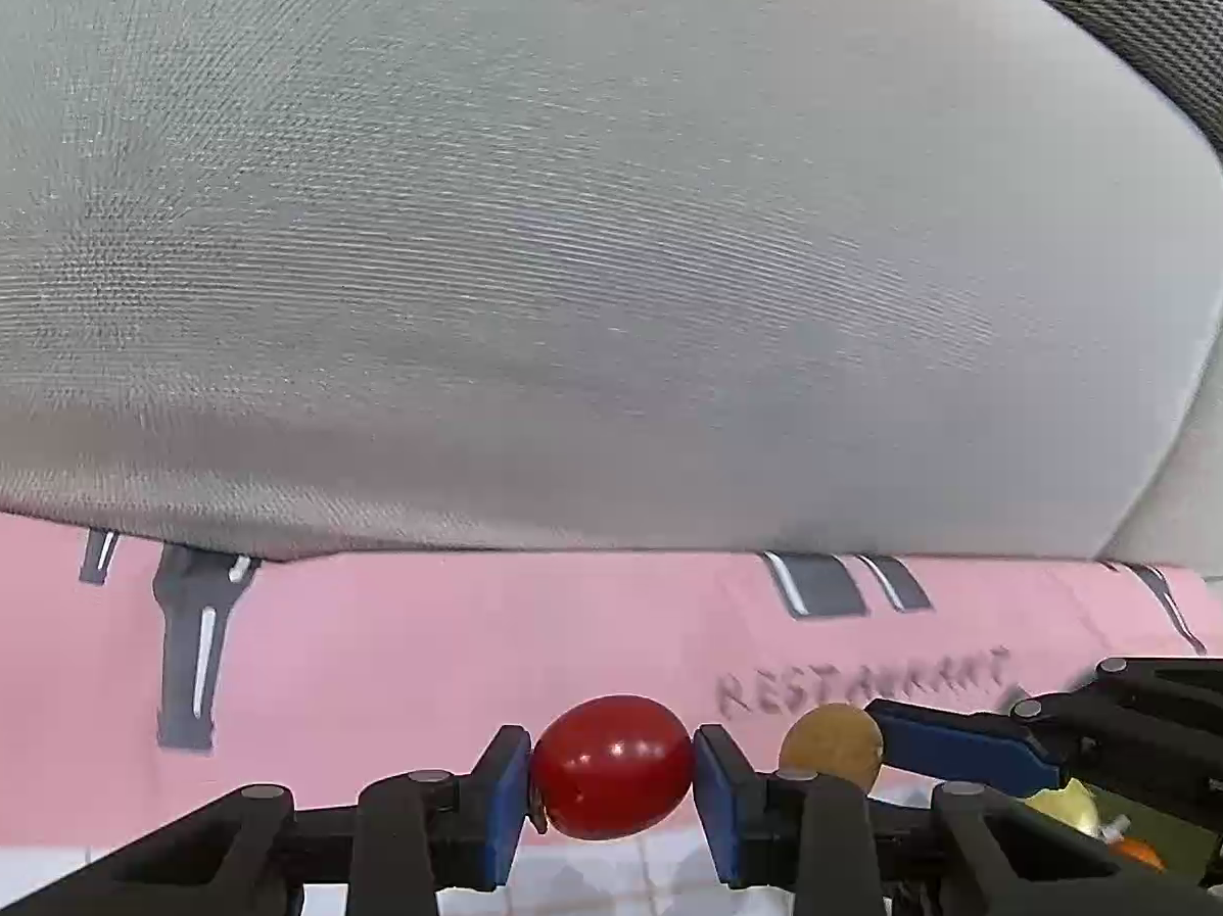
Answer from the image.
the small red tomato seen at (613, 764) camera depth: 12.9 centimeters
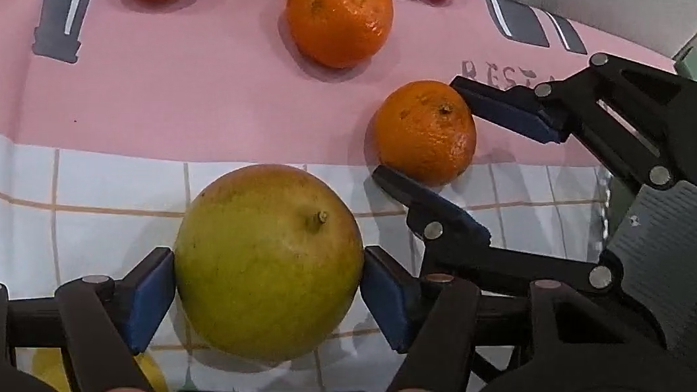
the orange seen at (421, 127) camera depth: 18.0 centimeters
